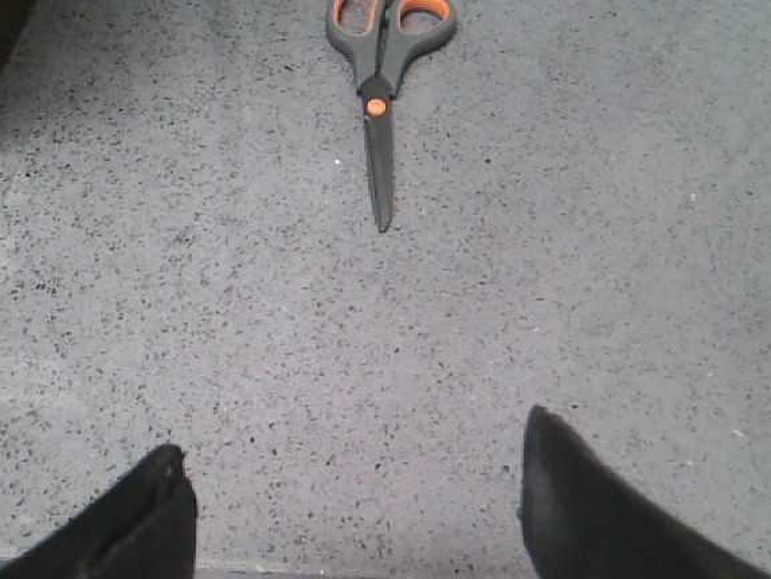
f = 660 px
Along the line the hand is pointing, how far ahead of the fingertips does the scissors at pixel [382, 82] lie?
Around 297 mm.
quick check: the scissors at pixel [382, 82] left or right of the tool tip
Right.
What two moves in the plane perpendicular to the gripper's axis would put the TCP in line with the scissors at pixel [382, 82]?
13 mm right / 58 mm up.
